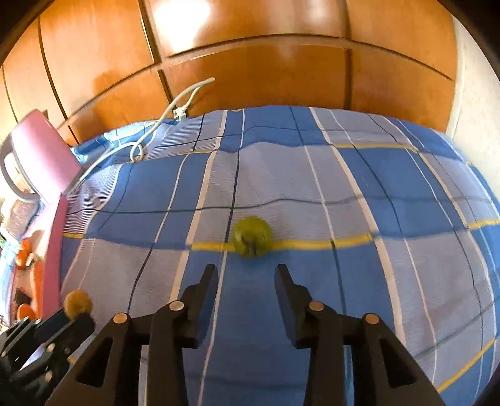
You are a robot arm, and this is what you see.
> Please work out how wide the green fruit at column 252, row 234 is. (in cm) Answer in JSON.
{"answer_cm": 3.1}
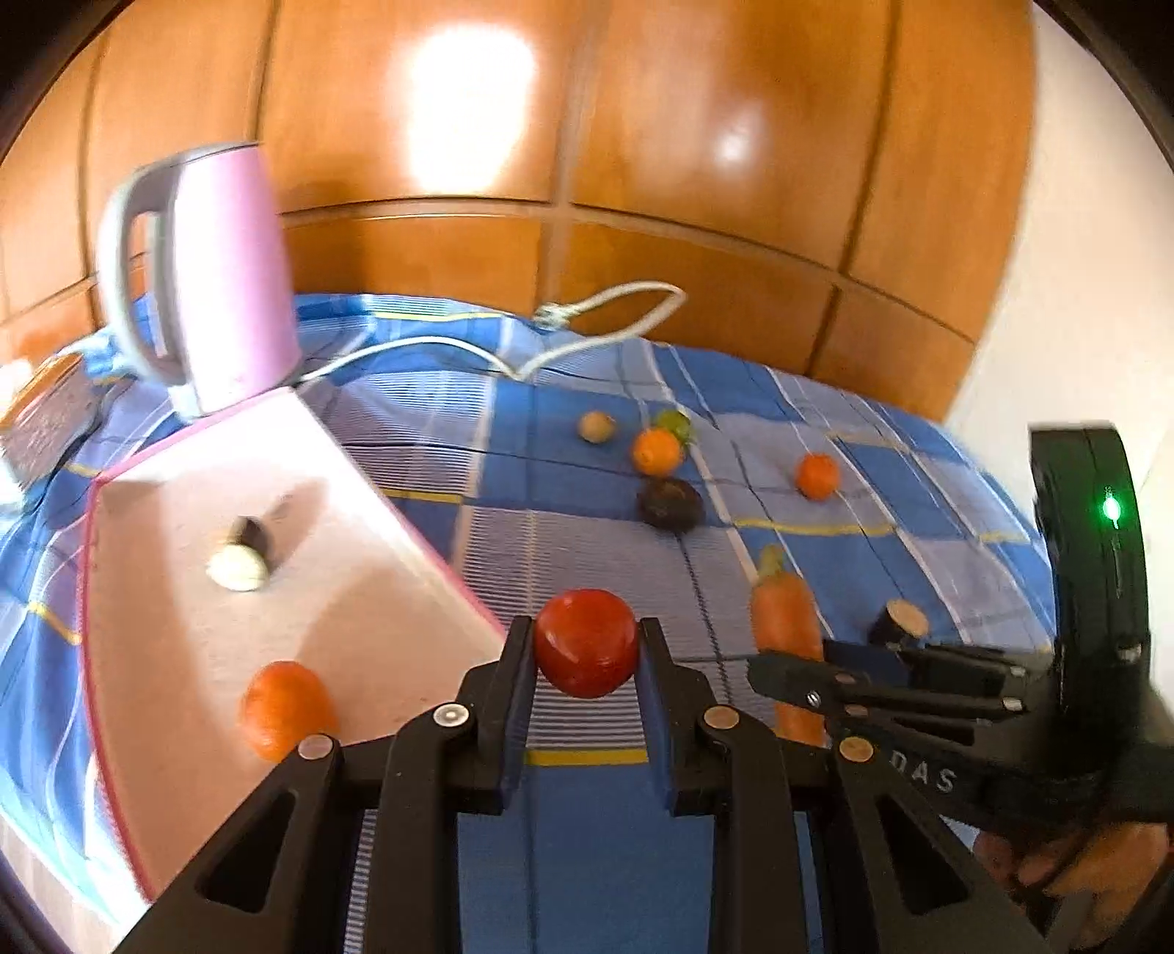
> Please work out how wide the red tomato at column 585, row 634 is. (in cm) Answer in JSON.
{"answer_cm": 2.6}
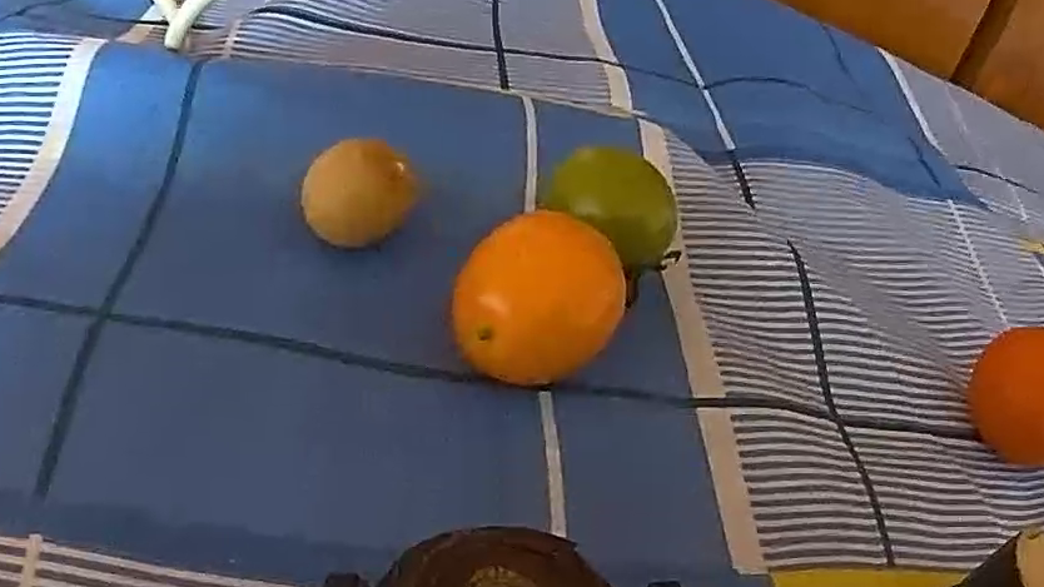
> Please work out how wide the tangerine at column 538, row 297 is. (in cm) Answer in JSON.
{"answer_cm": 3.3}
